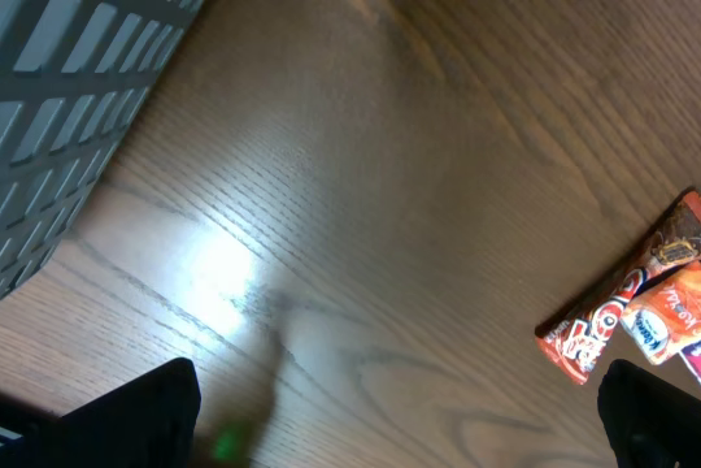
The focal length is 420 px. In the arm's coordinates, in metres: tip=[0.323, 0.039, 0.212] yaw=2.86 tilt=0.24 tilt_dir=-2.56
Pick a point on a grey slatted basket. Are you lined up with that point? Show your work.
Grey slatted basket: at (75, 53)
Spot straight below the gripper: (348, 197)
Offset right in the image ≈ -0.093 m
Offset up in the image ≈ 0.076 m
Image right, in the arm's axes = (cos(yaw), sin(yaw)) = (cos(2.86), sin(2.86)) = (-0.961, 0.278)
Image up, in the arm's axes = (-sin(yaw), cos(yaw)) = (-0.278, -0.961)
Move = offset right · image right + offset up · image up = -0.093 · (-0.961, 0.278) + 0.076 · (-0.278, -0.961) = (0.068, -0.099) m
New position = tip + move = (0.323, 0.039) + (0.068, -0.099) = (0.391, -0.060) m
Distance to move = √(0.068² + (-0.099)²) = 0.120 m
Lined up (within 0.02 m)? 0.120 ≥ 0.02, so no
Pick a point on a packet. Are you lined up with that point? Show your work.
Packet: at (687, 239)
Spot straight below the gripper: (348, 197)
Offset right in the image ≈ 0.259 m
Offset up in the image ≈ -0.031 m
Image right, in the arm's axes = (cos(yaw), sin(yaw)) = (cos(2.86), sin(2.86)) = (-0.961, 0.278)
Image up, in the arm's axes = (-sin(yaw), cos(yaw)) = (-0.278, -0.961)
Move = offset right · image right + offset up · image up = 0.259 · (-0.961, 0.278) + (-0.031) · (-0.278, -0.961) = (-0.240, 0.102) m
New position = tip + move = (0.323, 0.039) + (-0.240, 0.102) = (0.083, 0.141) m
Distance to move = √((-0.240)² + 0.102²) = 0.261 m
Lined up (within 0.02 m)? 0.261 ≥ 0.02, so no
